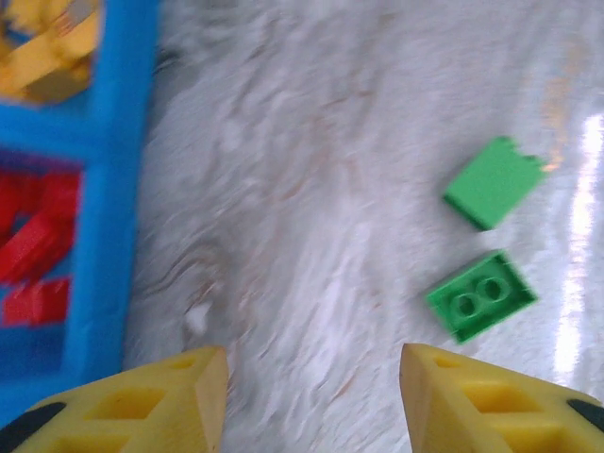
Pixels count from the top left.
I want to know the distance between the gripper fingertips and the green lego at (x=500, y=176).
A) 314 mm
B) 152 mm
B)
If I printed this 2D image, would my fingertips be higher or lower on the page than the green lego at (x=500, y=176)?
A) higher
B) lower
B)
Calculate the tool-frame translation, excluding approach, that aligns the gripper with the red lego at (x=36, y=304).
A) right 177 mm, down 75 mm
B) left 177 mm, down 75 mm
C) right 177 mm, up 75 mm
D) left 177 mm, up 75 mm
B)
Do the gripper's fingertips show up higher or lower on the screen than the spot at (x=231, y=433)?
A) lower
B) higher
B)
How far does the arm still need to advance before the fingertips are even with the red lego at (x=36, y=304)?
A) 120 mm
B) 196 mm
A)
